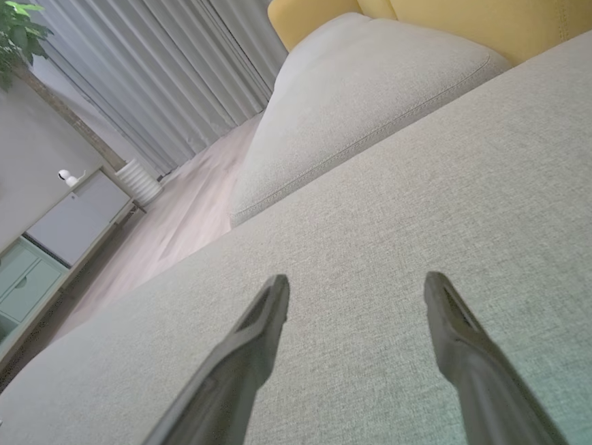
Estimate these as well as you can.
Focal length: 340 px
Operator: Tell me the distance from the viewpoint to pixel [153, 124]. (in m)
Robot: 3.887 metres
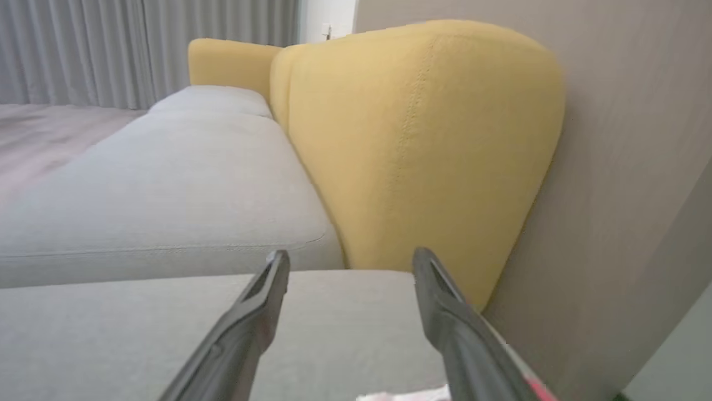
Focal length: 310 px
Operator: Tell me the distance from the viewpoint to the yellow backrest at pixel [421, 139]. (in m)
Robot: 0.442 metres
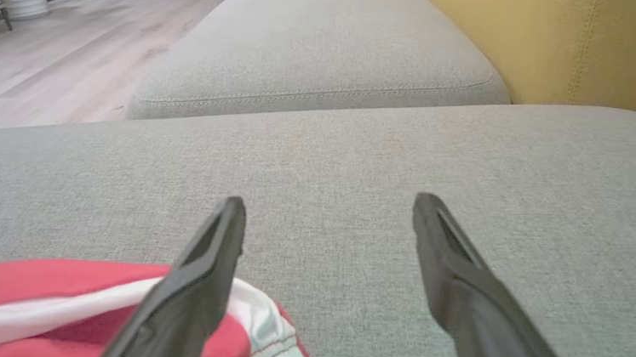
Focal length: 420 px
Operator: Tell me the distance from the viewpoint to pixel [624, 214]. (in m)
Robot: 0.251 metres
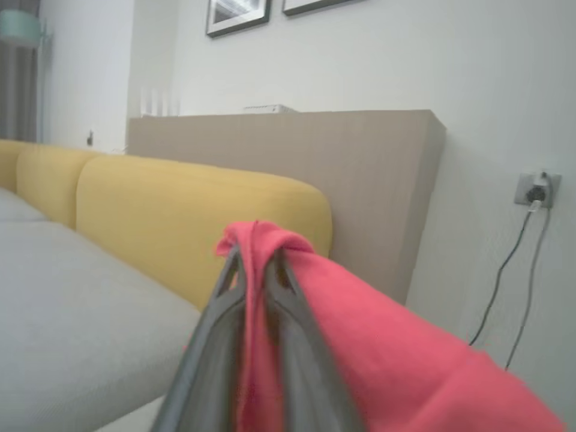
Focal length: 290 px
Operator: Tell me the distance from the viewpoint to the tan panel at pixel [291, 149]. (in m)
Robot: 0.964 metres
